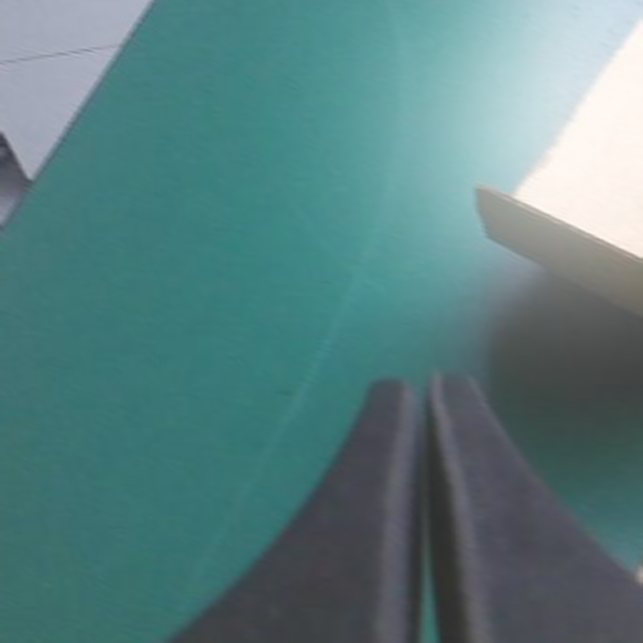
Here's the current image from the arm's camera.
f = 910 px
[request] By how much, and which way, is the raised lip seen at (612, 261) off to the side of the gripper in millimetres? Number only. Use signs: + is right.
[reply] 69
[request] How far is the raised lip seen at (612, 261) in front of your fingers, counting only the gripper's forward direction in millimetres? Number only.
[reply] 182
